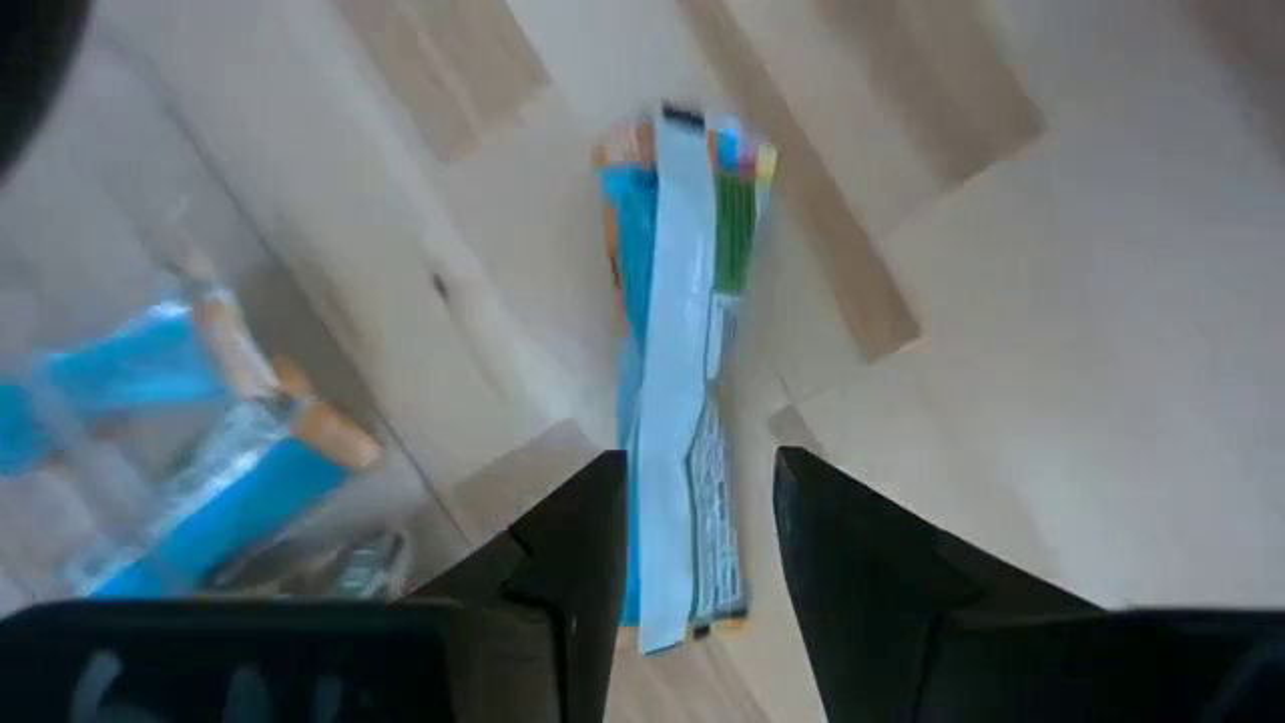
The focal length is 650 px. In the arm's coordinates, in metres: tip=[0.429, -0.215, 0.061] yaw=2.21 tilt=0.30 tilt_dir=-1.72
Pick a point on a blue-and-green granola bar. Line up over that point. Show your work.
Blue-and-green granola bar: at (681, 382)
Going straight down, the gripper lands at: (738, 411)
Gap right in the image ≈ -0.011 m
Gap up in the image ≈ 0.011 m
Image right, in the arm's axes = (cos(yaw), sin(yaw)) = (cos(2.21), sin(2.21)) = (-0.597, 0.803)
Image up, in the arm's axes = (-sin(yaw), cos(yaw)) = (-0.803, -0.597)
Move = gap right * image right + gap up * image up = -0.011 * (-0.597, 0.803) + 0.011 * (-0.803, -0.597) = (-0.002, -0.015) m
Goal = tip + move = (0.429, -0.215) + (-0.002, -0.015) = (0.427, -0.230) m
Length of the move = sqrt((-0.002)^2 + (-0.015)^2) = 0.015 m
Lined up already (within 0.02 m)? 0.015 < 0.02, so yes
